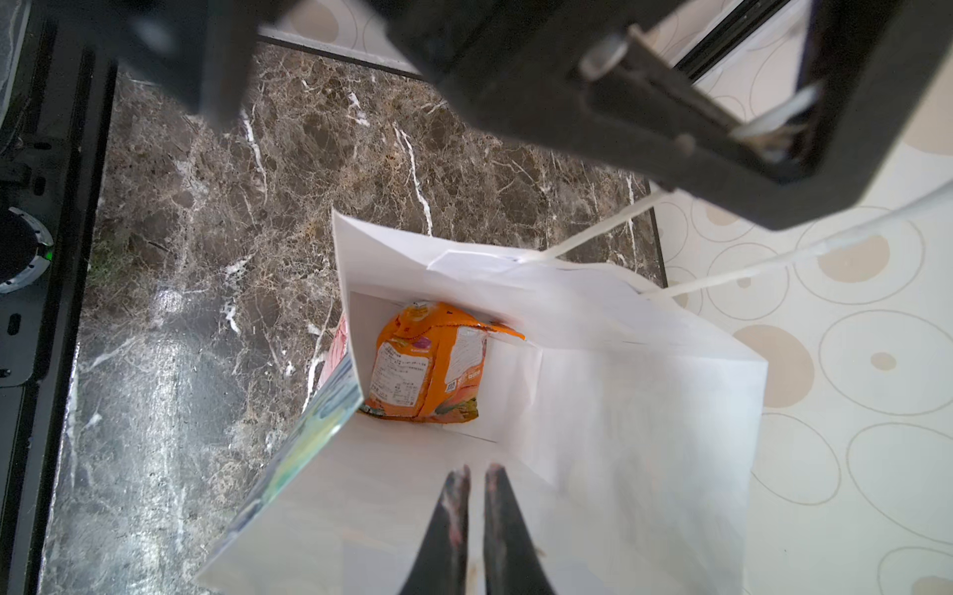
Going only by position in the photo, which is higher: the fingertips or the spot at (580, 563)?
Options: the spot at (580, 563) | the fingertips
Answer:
the fingertips
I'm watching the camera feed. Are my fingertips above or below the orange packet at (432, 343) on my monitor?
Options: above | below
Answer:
below
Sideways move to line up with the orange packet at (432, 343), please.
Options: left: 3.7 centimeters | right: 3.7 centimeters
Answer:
left: 3.7 centimeters
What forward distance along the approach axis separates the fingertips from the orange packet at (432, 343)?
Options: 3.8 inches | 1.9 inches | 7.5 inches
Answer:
7.5 inches
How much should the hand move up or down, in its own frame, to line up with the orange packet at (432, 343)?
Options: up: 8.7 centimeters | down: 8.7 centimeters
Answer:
down: 8.7 centimeters
